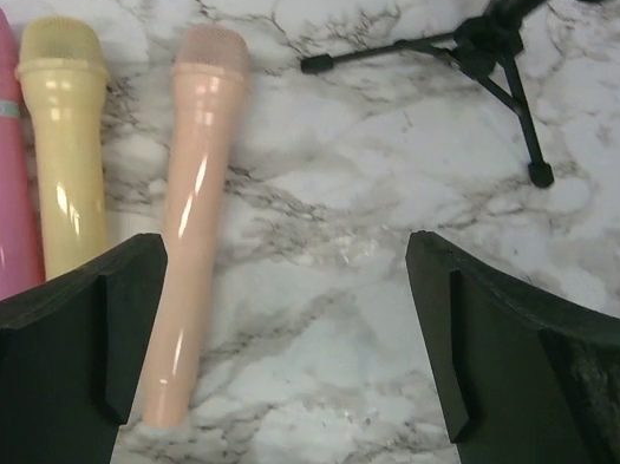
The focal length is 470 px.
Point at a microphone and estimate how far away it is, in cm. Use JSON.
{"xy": [210, 71], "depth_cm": 26.6}
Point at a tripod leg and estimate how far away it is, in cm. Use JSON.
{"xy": [541, 171], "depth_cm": 33.1}
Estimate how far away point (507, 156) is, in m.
0.345
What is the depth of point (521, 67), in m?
0.357
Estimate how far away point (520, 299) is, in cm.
8.8
